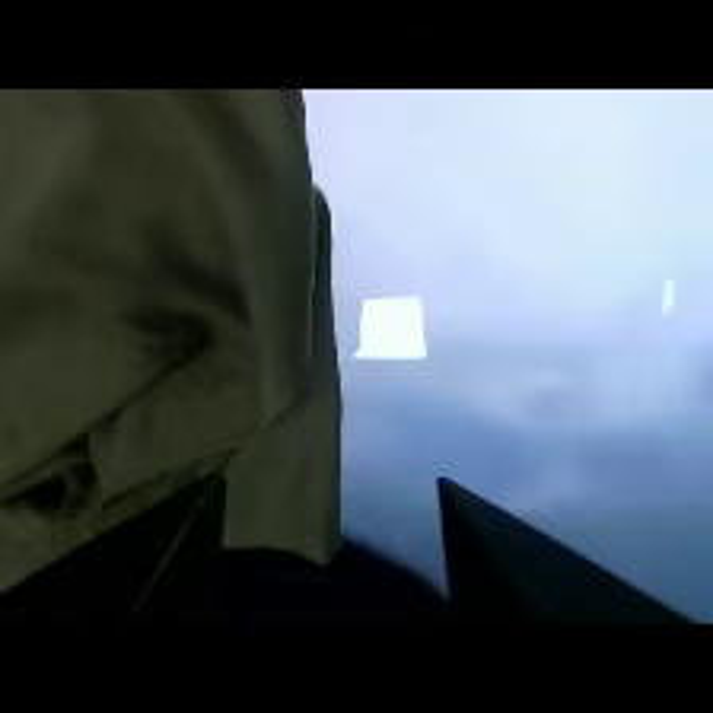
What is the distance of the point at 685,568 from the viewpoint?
32.1 cm

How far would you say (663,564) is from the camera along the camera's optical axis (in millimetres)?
323

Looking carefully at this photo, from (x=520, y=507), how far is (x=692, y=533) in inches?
2.81

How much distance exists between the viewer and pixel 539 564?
118mm

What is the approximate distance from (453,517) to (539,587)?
0.130 ft

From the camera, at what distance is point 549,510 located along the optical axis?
0.33 metres

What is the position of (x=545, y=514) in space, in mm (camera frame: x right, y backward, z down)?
(107, -331, 54)

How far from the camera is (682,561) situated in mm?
320

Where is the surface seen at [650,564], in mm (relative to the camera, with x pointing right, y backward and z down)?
(151, -324, 75)

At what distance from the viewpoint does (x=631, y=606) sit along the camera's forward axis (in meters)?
0.10

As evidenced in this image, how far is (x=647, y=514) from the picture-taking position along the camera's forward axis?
1.046 feet

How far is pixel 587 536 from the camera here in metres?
0.33

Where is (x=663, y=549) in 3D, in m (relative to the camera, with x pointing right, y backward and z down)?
(0.155, -0.321, 0.067)

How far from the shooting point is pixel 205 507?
145 mm
